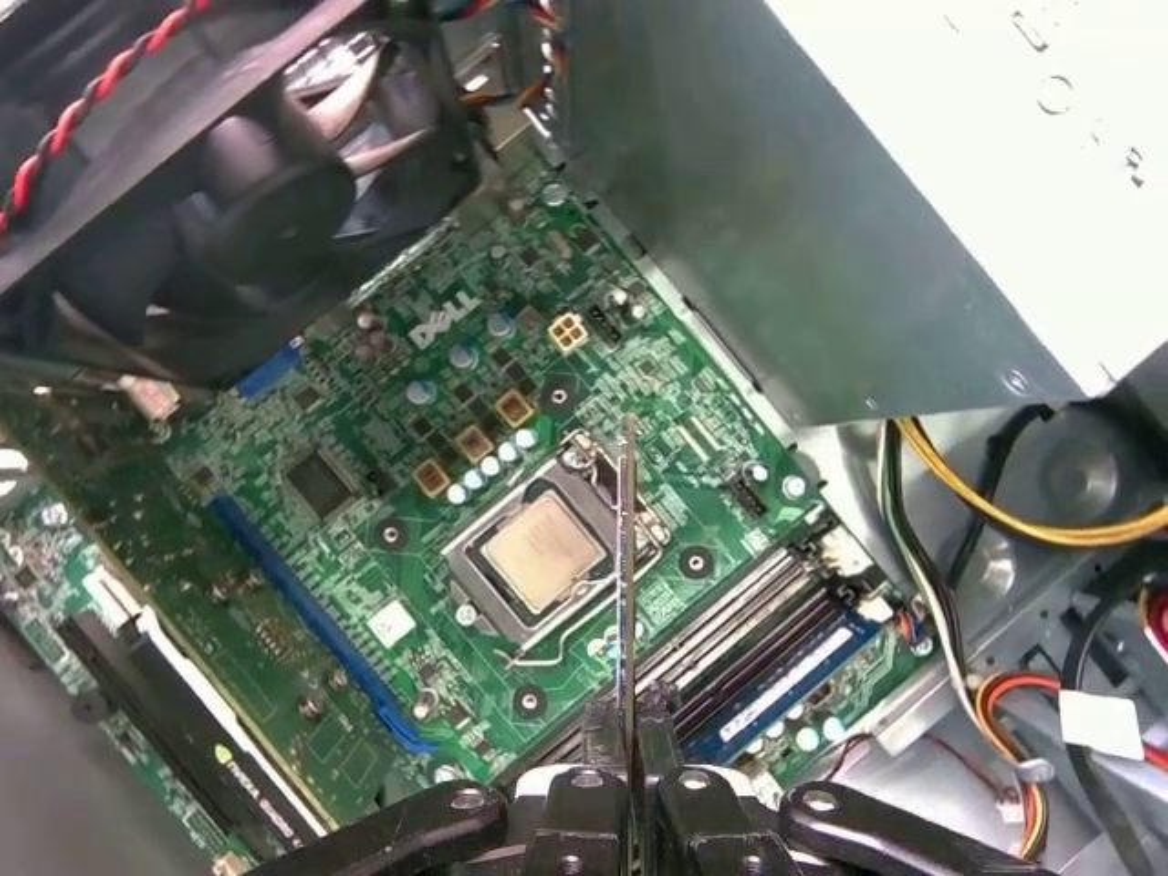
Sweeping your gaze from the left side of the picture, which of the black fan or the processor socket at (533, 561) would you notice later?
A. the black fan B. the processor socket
B
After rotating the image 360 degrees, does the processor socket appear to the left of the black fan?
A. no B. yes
A
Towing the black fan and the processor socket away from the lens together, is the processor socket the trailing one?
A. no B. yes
A
